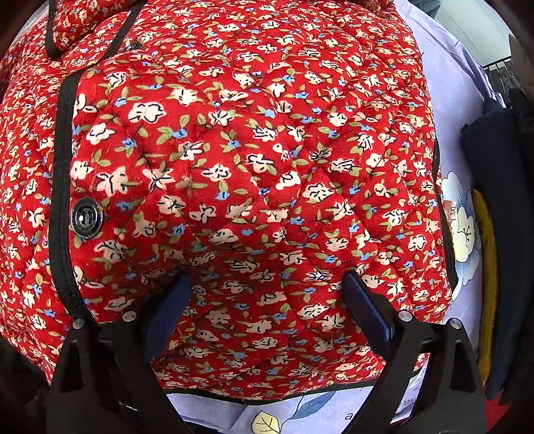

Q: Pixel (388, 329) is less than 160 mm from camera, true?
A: yes
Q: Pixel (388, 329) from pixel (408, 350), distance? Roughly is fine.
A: 17 mm
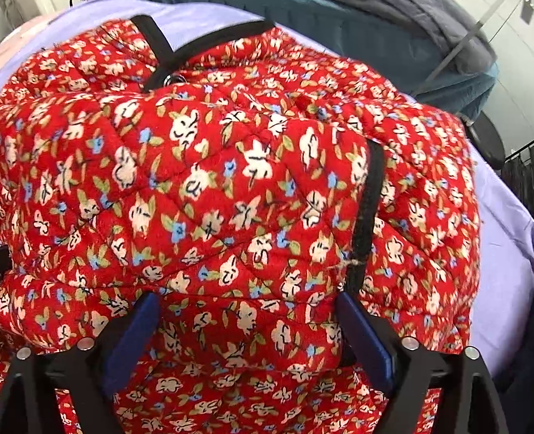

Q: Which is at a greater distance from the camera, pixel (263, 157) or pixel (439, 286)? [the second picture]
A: pixel (439, 286)
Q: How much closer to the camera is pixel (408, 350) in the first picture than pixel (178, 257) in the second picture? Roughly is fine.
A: 39 mm
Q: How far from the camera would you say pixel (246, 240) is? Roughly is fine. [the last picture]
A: 96 mm
